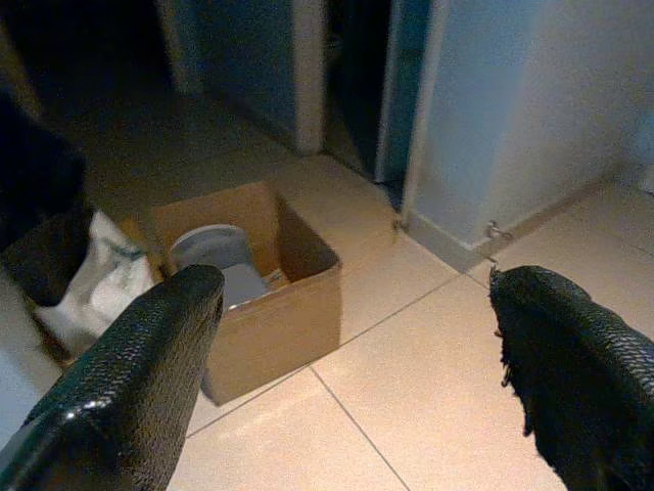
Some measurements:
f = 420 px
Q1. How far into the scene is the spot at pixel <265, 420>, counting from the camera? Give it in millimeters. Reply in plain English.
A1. The spot at pixel <265, 420> is at a depth of 806 mm.

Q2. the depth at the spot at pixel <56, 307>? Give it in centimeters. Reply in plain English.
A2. Looking through the camera, the spot at pixel <56, 307> is about 64 cm away.

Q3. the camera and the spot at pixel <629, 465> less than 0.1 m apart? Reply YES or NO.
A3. YES

